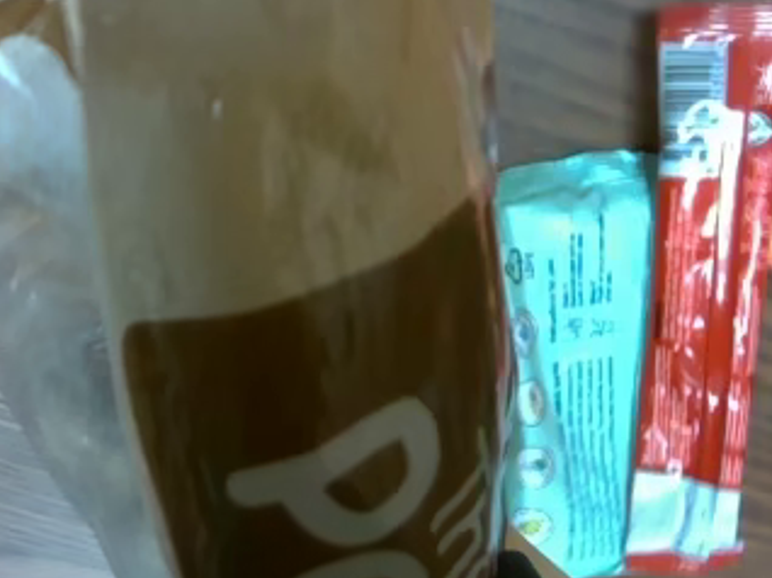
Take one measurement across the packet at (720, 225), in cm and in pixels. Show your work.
True size ≈ 15.2 cm
Opposite edges: (700, 569), (733, 5)
Apparent size = √((733 − 700)² + (569 − 5)²) = 565 px
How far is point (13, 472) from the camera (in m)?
0.24
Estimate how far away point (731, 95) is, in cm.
19.1
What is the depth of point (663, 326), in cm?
21.0
